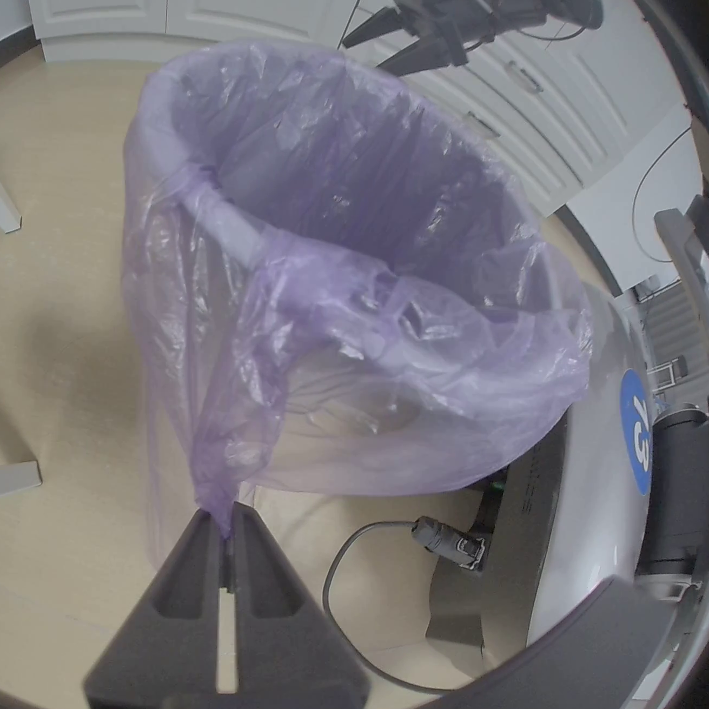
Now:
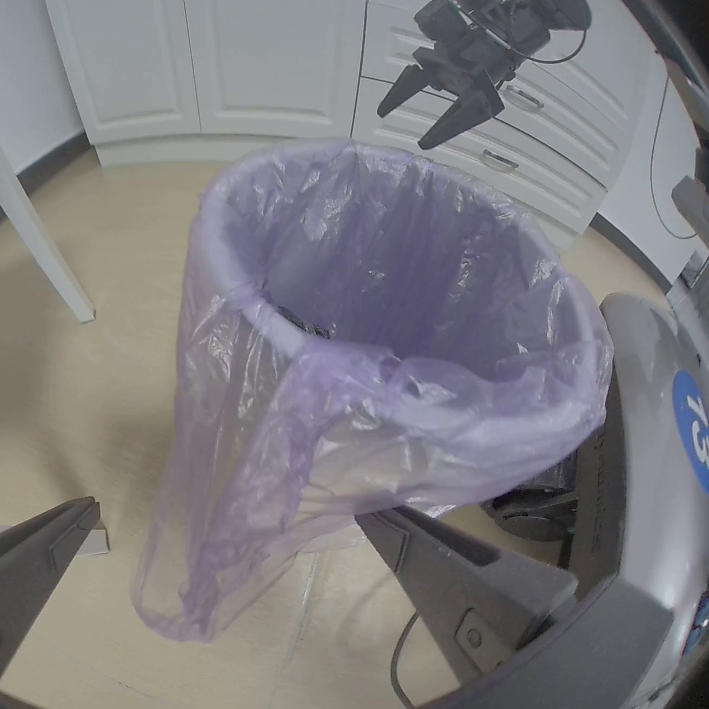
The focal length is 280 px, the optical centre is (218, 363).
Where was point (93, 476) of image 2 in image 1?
[21, 404]
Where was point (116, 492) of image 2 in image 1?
[46, 420]
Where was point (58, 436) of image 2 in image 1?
out of view
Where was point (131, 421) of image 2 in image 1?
[60, 342]
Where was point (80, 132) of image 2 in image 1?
[28, 26]
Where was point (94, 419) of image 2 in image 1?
[19, 342]
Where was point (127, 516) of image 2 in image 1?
[59, 446]
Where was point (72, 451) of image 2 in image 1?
out of view
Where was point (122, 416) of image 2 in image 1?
[50, 337]
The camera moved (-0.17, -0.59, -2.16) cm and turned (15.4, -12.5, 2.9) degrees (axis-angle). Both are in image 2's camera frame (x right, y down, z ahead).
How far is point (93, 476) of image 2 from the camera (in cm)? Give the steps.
Same point in image 1: (21, 404)
Lens distortion: too large to triangulate
Depth ~ 30.2 cm
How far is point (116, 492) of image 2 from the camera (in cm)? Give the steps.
Same point in image 1: (46, 420)
Lens distortion: too large to triangulate
Depth ~ 29.1 cm
